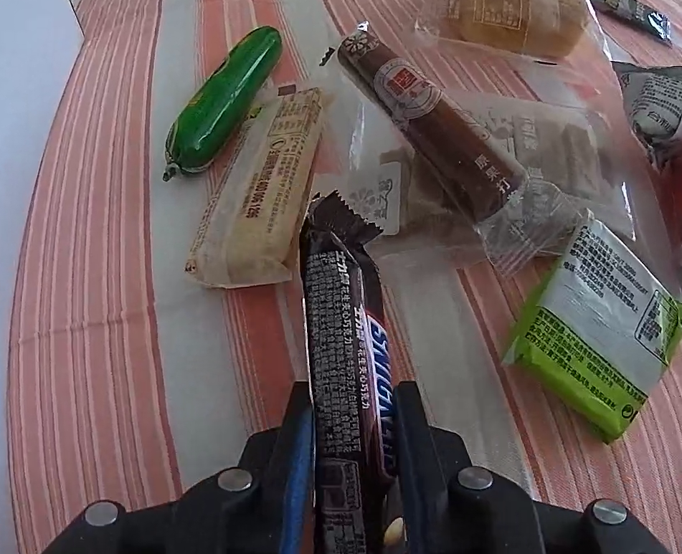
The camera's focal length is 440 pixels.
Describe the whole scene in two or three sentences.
Several wrapped snacks lie on a cloth with pink, red and whitish stripes, including a shiny green stick, a brown stick in clear film, a pale packet and a green and white packet. In the foreground, the two black jaws of a gripper are on either side of a dark chocolate bar. More packages are partly visible towards the upper right.
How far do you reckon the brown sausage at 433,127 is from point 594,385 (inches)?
Close to 3.8 in.
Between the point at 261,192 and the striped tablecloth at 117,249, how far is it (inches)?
The distance is about 2.6 in.
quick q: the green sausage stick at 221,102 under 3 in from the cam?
No
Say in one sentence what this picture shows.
A black gripper is around a dark-wrapped chocolate bar, with other packaged snacks spread over a striped cloth.
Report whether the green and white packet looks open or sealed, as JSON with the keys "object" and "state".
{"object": "green and white packet", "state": "sealed"}
